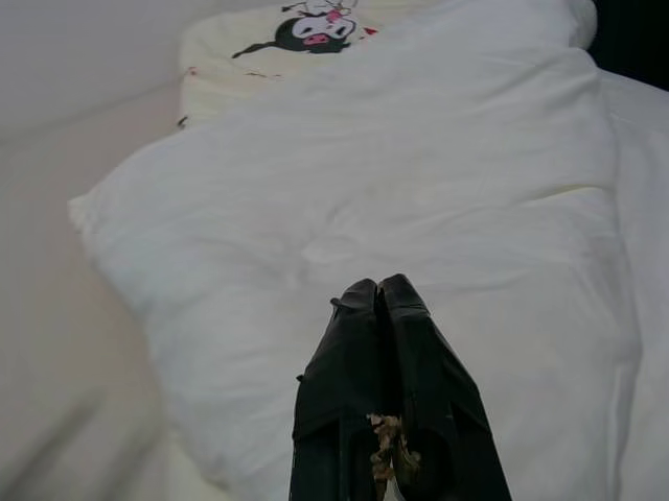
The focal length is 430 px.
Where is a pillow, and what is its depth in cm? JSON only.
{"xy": [444, 157], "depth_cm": 34.6}
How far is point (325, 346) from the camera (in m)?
0.081
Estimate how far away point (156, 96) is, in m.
0.820
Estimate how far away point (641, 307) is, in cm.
23.8
